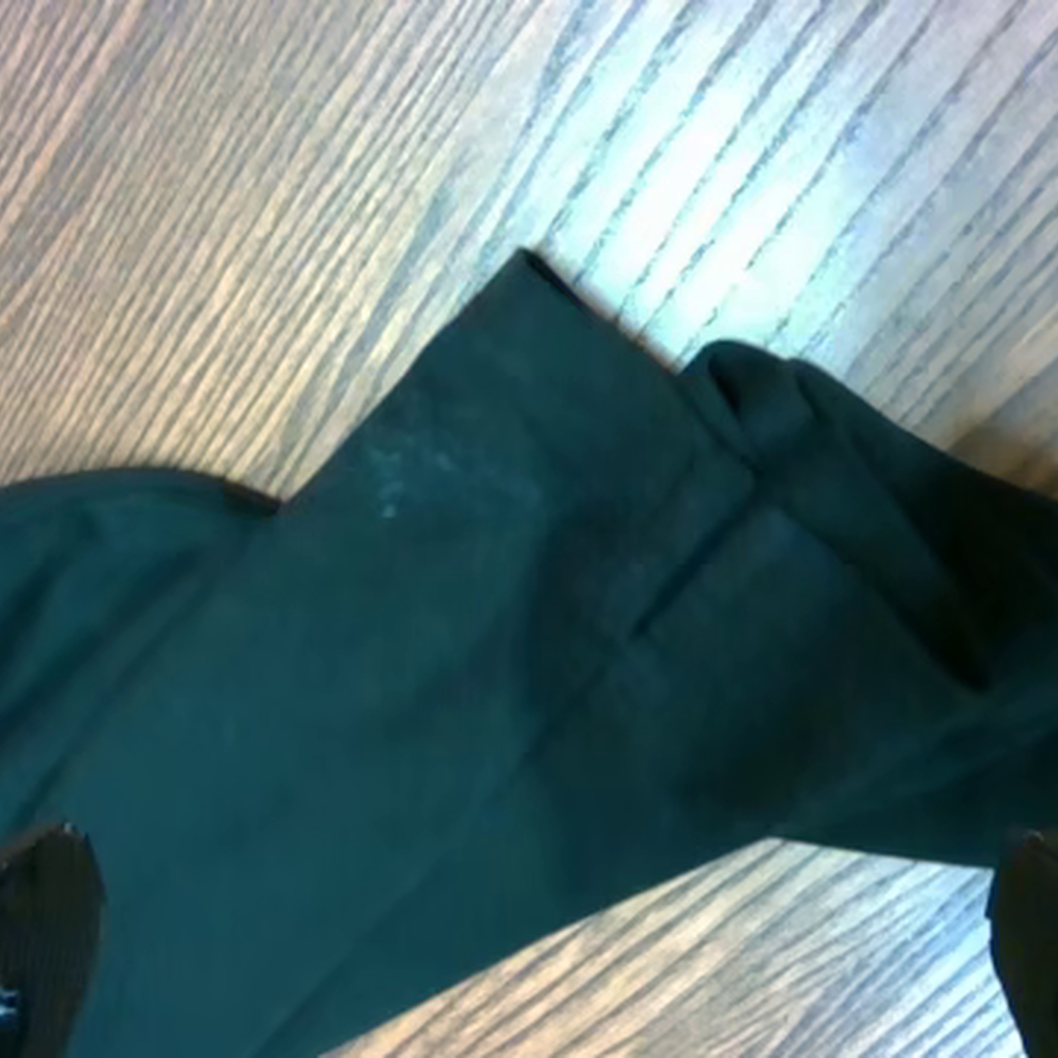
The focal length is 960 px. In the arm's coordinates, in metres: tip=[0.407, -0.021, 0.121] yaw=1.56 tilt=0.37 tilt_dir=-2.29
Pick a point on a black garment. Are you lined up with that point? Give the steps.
Black garment: pixel (633, 627)
Spot straight below the gripper: (705, 577)
Offset right in the picture ≈ -0.016 m
Offset up in the picture ≈ -0.013 m
Picture right, in the arm's axes = (cos(yaw), sin(yaw)) = (cos(1.56), sin(1.56)) = (0.011, 1.000)
Picture up, in the arm's axes = (-sin(yaw), cos(yaw)) = (-1.000, 0.011)
Move = offset right · picture right + offset up · picture up = -0.016 · (0.011, 1.000) + (-0.013) · (-1.000, 0.011) = (0.013, -0.016) m
Goal = tip + move = (0.407, -0.021) + (0.013, -0.016) = (0.420, -0.037) m
Length of the move = √(0.013² + (-0.016)²) = 0.021 m
Lined up (within 0.02 m)? 0.021 ≥ 0.02, so no
